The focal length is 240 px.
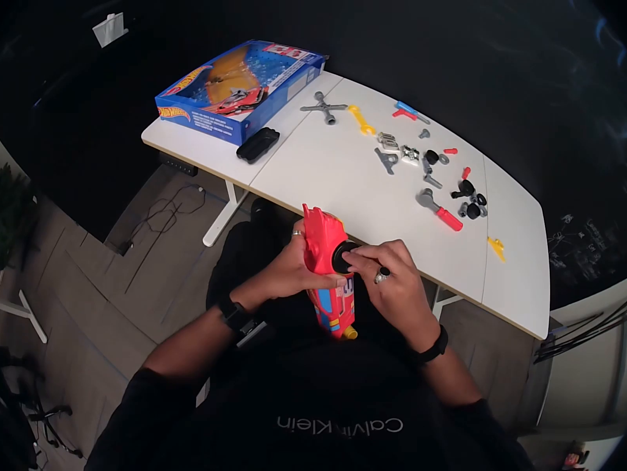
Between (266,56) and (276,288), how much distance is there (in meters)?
0.88

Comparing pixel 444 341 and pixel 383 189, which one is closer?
pixel 444 341

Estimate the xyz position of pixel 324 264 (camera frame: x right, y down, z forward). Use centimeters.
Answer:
(1.5, 4.1, 34.1)

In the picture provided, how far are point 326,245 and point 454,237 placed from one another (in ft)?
1.20

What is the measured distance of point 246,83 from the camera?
62.3 centimetres

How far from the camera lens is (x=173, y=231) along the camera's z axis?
3.770 ft

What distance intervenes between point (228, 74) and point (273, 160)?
1.345ft

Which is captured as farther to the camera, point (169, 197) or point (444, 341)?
point (169, 197)

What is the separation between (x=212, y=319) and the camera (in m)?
0.32

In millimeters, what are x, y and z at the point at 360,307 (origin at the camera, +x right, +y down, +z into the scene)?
(79, 121, 390)

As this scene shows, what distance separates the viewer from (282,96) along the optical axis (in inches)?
22.85

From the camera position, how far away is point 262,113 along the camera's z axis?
52.9 cm

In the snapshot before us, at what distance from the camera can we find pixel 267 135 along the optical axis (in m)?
0.53

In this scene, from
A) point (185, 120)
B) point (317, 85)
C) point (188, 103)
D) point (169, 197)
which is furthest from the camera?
point (169, 197)

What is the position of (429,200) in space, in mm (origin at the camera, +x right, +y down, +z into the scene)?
(276, -85, 523)

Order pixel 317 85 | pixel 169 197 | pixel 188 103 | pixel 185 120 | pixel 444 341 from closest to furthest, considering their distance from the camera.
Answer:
pixel 444 341, pixel 188 103, pixel 185 120, pixel 317 85, pixel 169 197

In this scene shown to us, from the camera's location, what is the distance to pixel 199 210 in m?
1.22

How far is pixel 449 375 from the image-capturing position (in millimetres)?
281

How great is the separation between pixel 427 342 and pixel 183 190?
1427 mm

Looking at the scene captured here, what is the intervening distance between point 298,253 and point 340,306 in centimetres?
10.6

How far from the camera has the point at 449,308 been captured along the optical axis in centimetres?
116.8

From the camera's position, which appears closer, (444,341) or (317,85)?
(444,341)

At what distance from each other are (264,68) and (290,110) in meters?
0.27
